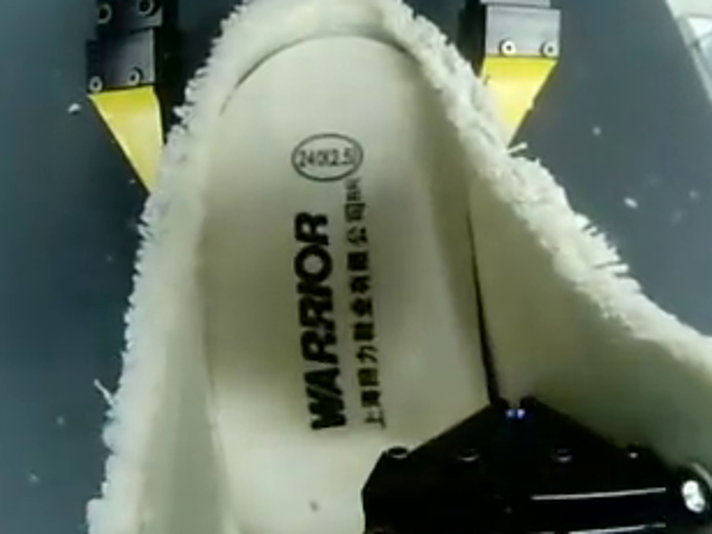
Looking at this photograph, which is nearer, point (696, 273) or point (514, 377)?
point (514, 377)

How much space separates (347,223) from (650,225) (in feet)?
0.369

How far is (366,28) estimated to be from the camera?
0.111 metres

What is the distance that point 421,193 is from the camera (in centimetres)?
11.4

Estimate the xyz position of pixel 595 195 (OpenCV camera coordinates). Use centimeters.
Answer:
(8.1, -2.5, 15.1)

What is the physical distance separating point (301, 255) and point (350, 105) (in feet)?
0.123

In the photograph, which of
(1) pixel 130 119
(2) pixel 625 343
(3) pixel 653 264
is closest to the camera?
(2) pixel 625 343

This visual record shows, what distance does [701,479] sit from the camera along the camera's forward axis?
56 mm

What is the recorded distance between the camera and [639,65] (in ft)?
0.531

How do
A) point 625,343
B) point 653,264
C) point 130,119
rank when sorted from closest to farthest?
1. point 625,343
2. point 130,119
3. point 653,264

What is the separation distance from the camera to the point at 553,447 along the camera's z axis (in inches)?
3.26

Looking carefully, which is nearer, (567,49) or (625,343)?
(625,343)

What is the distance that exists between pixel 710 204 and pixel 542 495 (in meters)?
0.155

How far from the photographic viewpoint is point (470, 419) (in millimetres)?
102

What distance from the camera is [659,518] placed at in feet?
0.185

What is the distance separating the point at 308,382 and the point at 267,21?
0.084 m

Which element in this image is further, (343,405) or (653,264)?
(653,264)

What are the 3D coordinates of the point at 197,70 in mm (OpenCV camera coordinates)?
(-57, -62, 148)

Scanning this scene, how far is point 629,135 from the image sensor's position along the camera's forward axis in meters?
0.156

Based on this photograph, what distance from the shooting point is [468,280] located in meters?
0.113

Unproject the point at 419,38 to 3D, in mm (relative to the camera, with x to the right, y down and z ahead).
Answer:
(12, -52, 104)

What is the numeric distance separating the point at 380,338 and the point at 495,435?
0.036 metres
